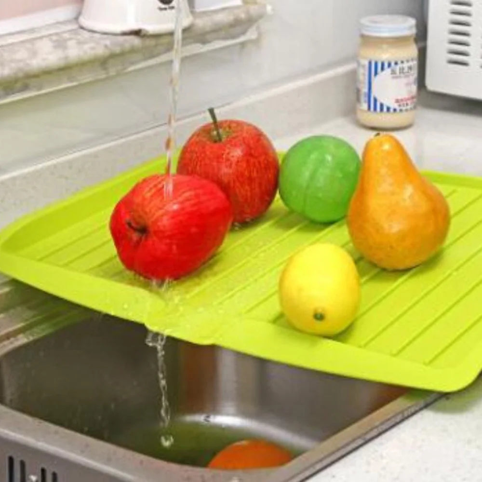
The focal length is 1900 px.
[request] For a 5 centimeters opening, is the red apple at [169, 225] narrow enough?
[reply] No
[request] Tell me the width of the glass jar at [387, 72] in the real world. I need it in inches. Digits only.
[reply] 2.2
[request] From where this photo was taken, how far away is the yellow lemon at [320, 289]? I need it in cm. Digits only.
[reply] 131.5
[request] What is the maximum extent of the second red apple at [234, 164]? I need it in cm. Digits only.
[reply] 8.1
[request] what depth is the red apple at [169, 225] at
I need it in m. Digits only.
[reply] 1.394
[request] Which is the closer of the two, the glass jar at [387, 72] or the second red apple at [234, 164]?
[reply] second red apple
